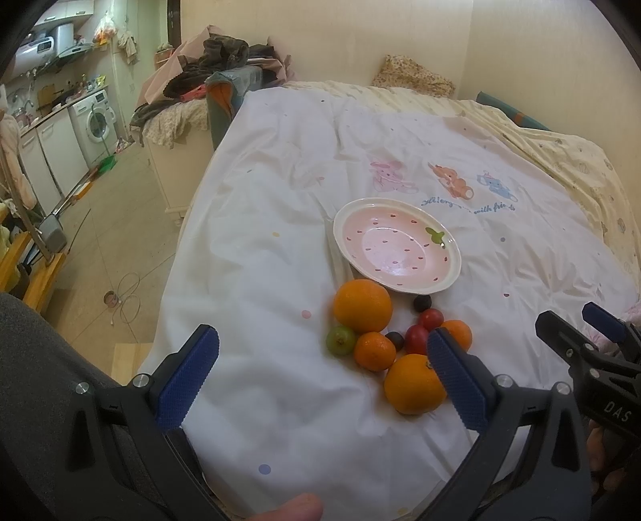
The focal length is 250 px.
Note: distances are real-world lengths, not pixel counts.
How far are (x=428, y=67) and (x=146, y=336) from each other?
2.287 meters

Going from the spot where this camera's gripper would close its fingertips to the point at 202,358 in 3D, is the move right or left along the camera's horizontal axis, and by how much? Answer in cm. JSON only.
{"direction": "left", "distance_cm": 5.0}

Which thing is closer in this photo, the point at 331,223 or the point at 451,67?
the point at 331,223

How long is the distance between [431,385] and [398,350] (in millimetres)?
71

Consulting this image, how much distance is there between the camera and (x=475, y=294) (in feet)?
0.995

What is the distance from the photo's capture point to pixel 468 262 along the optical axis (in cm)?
34.3

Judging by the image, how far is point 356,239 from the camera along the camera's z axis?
0.364 m

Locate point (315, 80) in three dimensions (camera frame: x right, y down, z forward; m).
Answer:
(-0.040, -1.166, 1.326)

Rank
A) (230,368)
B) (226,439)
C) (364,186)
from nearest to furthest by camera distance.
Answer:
(226,439)
(230,368)
(364,186)

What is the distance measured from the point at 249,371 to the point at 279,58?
1.516 metres

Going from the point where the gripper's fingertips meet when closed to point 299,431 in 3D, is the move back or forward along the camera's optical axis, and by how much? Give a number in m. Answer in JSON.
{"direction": "forward", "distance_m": 0.044}

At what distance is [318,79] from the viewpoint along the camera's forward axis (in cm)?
132.8

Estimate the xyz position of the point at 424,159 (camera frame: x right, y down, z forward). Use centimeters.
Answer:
(26.3, -25.1, 55.8)

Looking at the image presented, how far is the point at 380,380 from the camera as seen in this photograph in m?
0.217

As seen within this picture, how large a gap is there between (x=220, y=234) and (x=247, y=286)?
0.108 metres

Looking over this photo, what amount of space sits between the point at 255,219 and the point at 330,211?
0.117 metres

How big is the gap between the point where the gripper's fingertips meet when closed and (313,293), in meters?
0.151

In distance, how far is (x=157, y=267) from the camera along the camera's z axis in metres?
0.875

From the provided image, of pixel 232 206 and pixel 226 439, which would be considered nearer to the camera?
pixel 226 439

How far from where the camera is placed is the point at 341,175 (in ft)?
1.518

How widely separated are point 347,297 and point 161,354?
0.725ft

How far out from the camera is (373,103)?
92.4 cm

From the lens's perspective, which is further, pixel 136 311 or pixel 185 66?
pixel 136 311

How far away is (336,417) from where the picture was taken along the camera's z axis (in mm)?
184

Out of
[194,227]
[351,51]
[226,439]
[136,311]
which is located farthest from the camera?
[351,51]

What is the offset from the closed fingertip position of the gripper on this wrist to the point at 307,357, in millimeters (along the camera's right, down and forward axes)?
(-13, 61, 94)

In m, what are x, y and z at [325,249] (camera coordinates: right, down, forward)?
(0.005, -0.011, 0.332)
